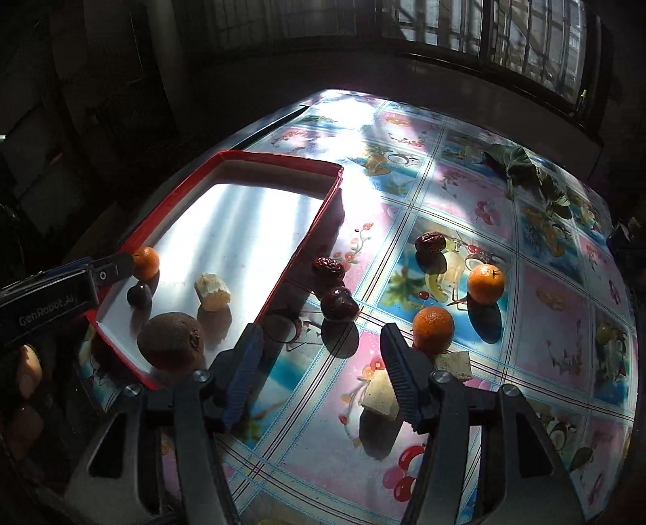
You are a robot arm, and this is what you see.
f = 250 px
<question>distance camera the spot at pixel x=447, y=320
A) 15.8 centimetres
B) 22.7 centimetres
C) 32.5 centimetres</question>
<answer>A)</answer>
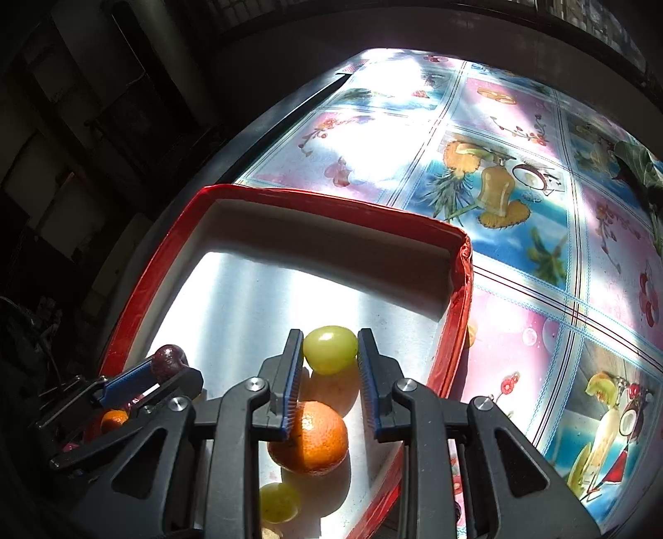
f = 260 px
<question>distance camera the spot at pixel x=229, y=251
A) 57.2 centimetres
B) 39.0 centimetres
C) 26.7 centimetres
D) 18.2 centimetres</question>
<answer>D)</answer>
